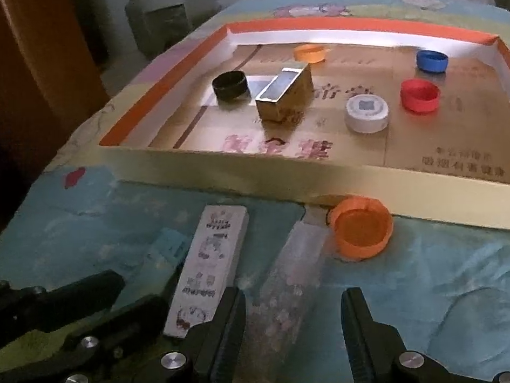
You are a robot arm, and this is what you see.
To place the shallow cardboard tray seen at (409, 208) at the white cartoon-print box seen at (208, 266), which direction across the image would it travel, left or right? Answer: left
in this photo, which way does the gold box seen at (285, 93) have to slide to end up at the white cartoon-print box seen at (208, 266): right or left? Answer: left
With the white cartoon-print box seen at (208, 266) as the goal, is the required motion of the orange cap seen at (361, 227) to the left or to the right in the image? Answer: left
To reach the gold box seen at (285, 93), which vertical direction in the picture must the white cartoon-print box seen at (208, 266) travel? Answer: up
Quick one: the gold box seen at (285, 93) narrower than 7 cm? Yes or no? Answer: yes
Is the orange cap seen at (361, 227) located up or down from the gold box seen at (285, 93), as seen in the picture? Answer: down
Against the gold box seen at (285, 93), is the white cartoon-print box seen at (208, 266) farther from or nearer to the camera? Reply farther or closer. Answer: closer
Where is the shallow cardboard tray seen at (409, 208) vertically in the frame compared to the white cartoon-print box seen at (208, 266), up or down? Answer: up
